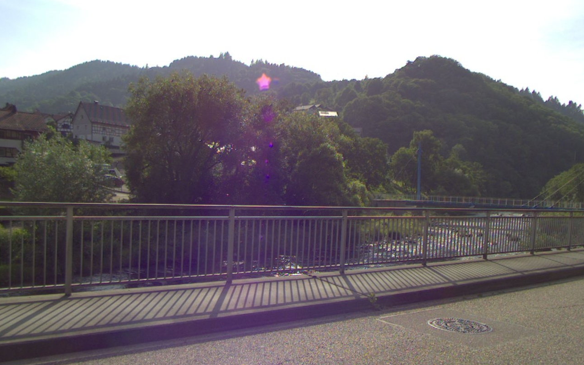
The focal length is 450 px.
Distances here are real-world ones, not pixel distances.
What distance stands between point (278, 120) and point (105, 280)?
5216cm

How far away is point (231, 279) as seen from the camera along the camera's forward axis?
7093mm

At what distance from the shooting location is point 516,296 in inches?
305

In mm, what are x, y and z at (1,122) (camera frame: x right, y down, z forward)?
(-41791, -8357, 62547)

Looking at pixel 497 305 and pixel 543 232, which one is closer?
pixel 497 305

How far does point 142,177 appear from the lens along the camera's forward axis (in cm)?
4924

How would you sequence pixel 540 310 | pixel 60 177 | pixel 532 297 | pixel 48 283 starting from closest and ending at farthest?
pixel 48 283 < pixel 540 310 < pixel 532 297 < pixel 60 177

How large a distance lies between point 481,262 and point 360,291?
14.9 ft

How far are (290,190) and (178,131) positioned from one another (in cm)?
2311

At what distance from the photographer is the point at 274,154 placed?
5495cm

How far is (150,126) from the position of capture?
47148 millimetres

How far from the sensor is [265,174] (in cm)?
5382

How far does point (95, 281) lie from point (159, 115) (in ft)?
141

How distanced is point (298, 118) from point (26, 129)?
41548 millimetres

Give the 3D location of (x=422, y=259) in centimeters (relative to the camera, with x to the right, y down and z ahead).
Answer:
(286, 162, 998)

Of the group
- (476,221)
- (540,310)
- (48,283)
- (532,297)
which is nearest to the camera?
(48,283)

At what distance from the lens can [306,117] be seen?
5912 centimetres

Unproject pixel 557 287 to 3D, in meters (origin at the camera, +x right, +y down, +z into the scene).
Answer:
(5.04, 1.93, 8.78)

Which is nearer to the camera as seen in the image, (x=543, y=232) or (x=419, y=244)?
(x=419, y=244)

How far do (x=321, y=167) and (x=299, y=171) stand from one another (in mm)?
2942

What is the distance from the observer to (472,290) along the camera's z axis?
817cm

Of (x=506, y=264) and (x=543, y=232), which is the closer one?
(x=506, y=264)

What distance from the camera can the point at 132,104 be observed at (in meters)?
46.4
